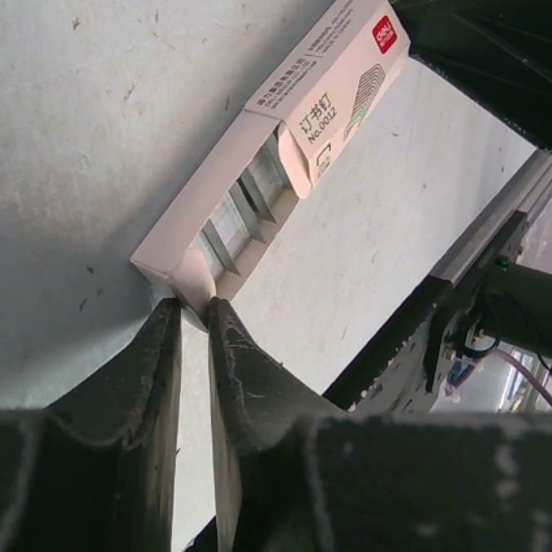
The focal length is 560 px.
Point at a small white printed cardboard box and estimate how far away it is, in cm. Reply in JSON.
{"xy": [293, 129], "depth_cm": 14.5}
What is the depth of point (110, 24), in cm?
11.4
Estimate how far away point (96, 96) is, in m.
0.117
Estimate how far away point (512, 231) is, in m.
0.468
